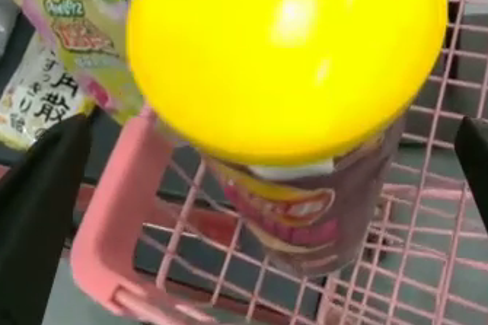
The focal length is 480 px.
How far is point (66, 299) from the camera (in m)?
1.036
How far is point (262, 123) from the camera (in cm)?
8.6
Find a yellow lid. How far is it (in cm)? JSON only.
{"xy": [286, 28], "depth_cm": 8.6}
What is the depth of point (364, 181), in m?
0.126
